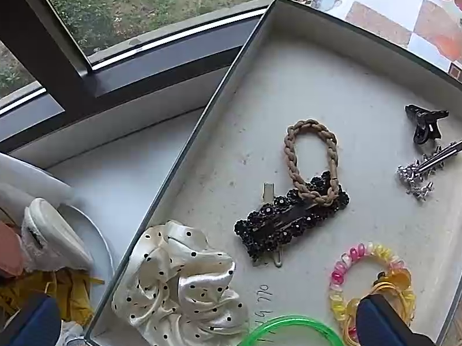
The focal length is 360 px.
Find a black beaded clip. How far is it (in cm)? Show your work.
Position in the image: (282, 220)
Edge pixels: (280, 195), (303, 233)
Span in pixels = √((303 - 280)² + (233 - 195)²) = 44 px
Real span ≈ 3.0 cm
Depth = focal length × real span / span in pixels = 360 × 3.0 / 44 = 24.5 cm
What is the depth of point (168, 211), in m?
0.248
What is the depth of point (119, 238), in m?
0.854
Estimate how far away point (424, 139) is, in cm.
24.4
